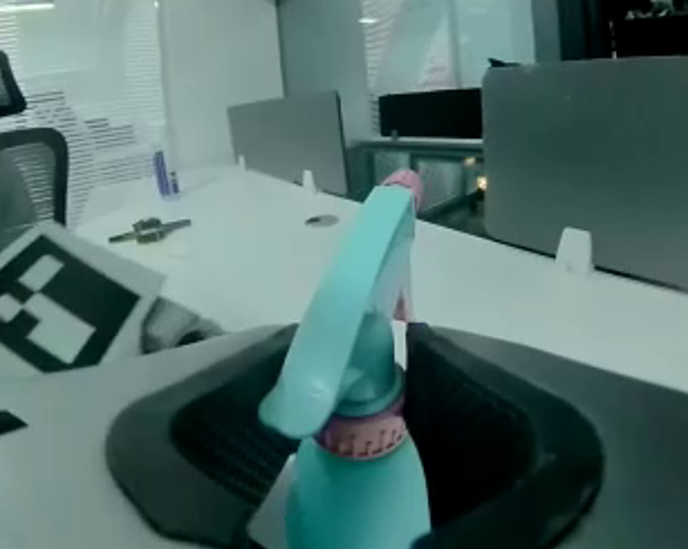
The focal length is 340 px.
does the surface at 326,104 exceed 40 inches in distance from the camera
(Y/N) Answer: N
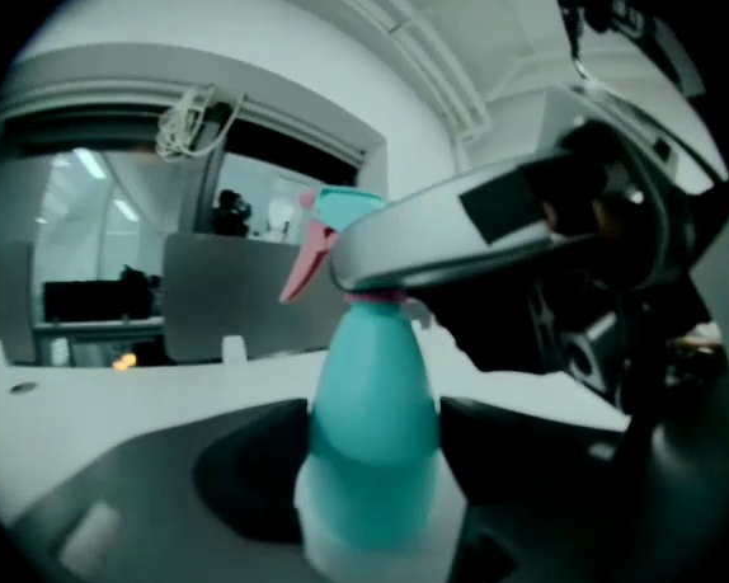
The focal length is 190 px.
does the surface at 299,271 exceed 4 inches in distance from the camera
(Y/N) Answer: Y
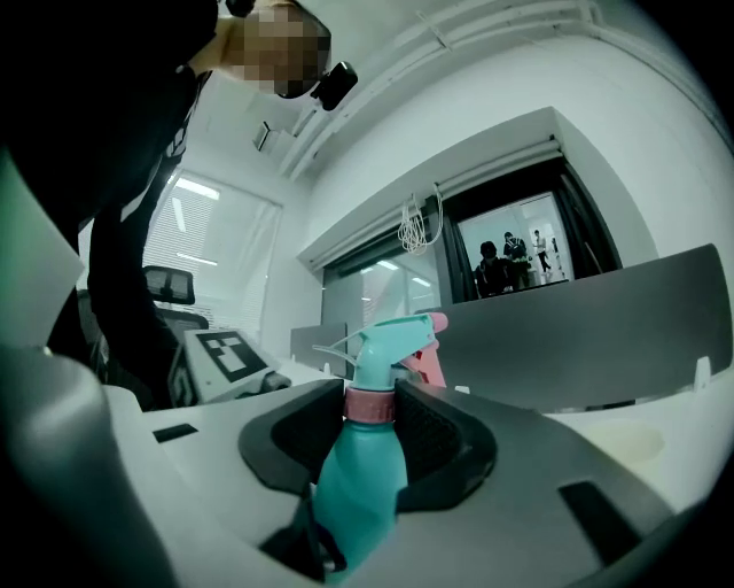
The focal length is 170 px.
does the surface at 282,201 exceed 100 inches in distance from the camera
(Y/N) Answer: N
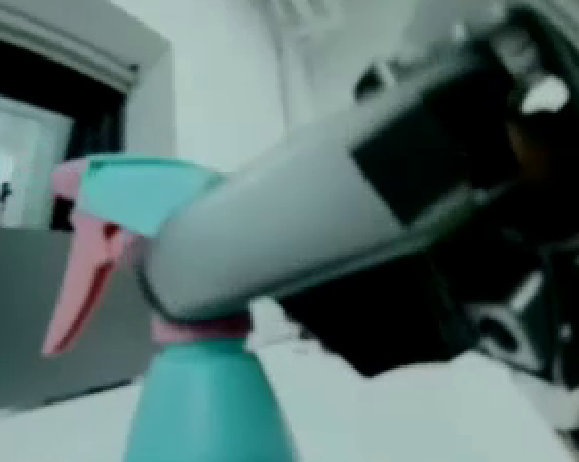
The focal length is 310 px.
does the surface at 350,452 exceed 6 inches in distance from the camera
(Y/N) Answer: Y
